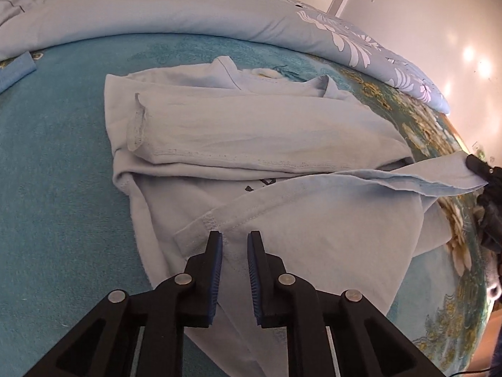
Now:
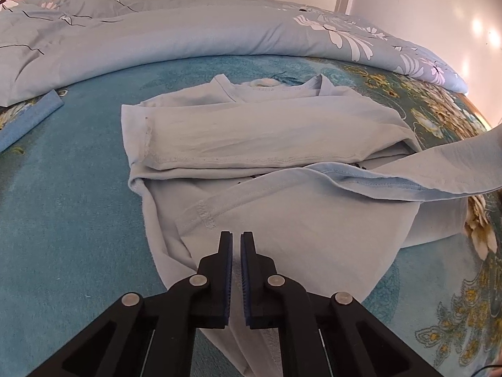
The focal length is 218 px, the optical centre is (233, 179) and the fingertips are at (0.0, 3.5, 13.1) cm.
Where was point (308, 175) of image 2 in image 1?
[330, 183]
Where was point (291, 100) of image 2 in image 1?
[299, 98]
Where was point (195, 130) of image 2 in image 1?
[197, 116]
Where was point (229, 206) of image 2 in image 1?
[242, 218]
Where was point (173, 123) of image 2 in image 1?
[171, 105]
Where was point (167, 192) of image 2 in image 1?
[162, 193]
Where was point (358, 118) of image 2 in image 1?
[362, 128]
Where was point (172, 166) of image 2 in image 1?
[172, 160]
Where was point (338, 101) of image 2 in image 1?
[343, 106]
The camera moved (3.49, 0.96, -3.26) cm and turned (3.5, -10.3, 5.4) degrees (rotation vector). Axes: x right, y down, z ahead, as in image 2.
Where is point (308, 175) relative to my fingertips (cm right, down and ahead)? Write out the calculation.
In image 1: (330, 183)
Lens distortion: small
With the camera's turn undone = (330, 183) rotated by (-3.5, 10.3, -5.4) degrees = (382, 185)
Parallax in x = 382 - 308 = 74 px
Pixels from centre = 382 - 233 = 149 px
Depth = (focal length · move right - pixels from centre · move ahead) / parallax = (218 · 3.49 - 149 · (-3.26)) / 74 = (760.82 - (-485.74)) / 74 = 1246.56 / 74 = 16.8 cm
Right of the camera ≈ 6.1 cm
Down from the camera ≈ -0.3 cm
Offset = (right, down, depth) - fingertips = (6.1, -0.3, 16.8) - (0.0, 3.5, 13.1) = (6.1, -3.8, 3.7) cm
Between the fingers? no
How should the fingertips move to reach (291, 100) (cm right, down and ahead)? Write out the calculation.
In image 1: (299, 98)
Lens distortion: small
With the camera's turn undone = (299, 98) rotated by (-3.5, 10.3, -5.4) degrees = (335, 100)
Parallax in x = 335 - 291 = 44 px
Pixels from centre = 335 - 233 = 102 px
Depth = (focal length · move right - pixels from centre · move ahead) / parallax = (218 · 3.49 - 102 · (-3.26)) / 44 = (760.82 - (-332.52)) / 44 = 1093.34 / 44 = 24.8 cm
Right of the camera ≈ 7.1 cm
Down from the camera ≈ -9.7 cm
Offset = (right, down, depth) - fingertips = (7.1, -9.7, 24.8) - (0.0, 3.5, 13.1) = (7.1, -13.2, 11.7) cm
Between the fingers? no
